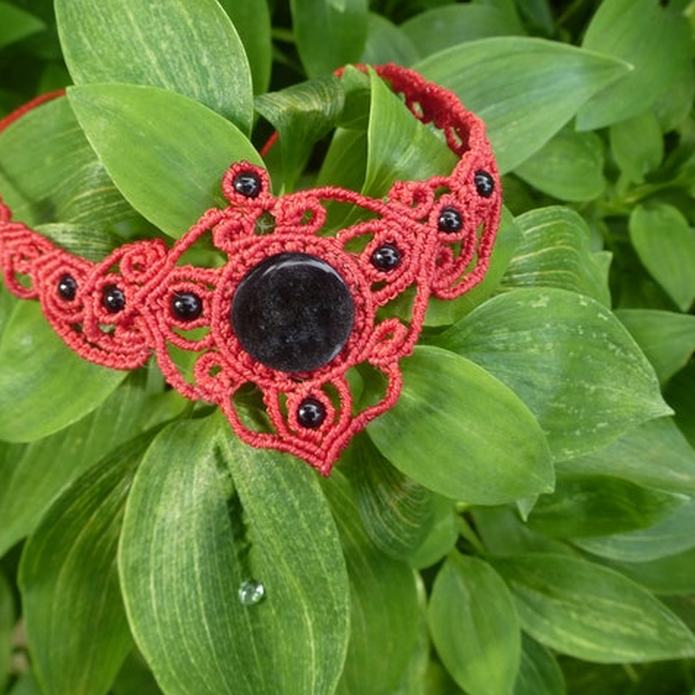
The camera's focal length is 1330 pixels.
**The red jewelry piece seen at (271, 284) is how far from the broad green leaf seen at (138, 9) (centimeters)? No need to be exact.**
Approximately 7 cm.

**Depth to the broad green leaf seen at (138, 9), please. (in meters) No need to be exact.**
It's about 0.28 m away.

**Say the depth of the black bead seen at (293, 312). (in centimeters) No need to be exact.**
Approximately 25 cm.

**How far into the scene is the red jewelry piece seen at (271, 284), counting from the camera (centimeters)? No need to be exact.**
25 cm or so.

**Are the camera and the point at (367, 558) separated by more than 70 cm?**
nope

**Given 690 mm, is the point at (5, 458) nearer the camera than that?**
yep

